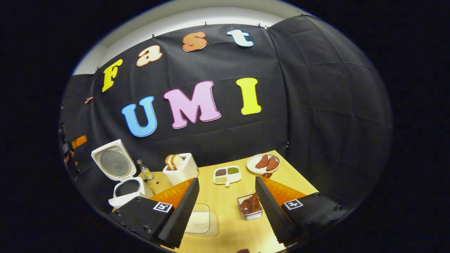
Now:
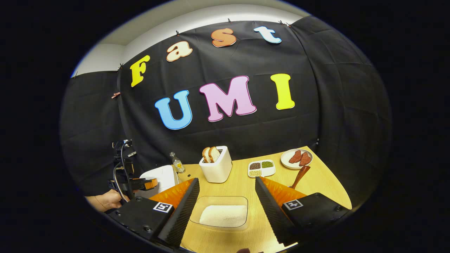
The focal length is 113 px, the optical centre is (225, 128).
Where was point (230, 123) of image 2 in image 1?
[195, 130]
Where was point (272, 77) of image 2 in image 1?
[238, 82]
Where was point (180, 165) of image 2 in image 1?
[148, 172]
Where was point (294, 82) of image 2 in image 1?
[262, 86]
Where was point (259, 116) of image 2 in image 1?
[224, 122]
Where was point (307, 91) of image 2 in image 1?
[275, 95]
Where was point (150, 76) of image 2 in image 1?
[120, 81]
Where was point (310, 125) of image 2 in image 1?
[278, 129]
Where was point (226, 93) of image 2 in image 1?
[190, 99]
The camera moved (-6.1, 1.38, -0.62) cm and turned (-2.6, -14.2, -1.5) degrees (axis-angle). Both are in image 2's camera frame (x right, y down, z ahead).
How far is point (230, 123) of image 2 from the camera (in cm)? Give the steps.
Match in image 1: (195, 130)
Lens distortion: small
Without the rotation = (195, 130) rotated by (2.6, 14.2, 1.5) degrees = (224, 124)
Parallax in x = 224 − 230 = -6 px, too small to triangulate
Depth by eye ≈ 82.2 cm
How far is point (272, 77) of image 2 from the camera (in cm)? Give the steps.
Match in image 1: (238, 82)
Lens distortion: too large to triangulate
Depth by eye ≈ 69.2 cm
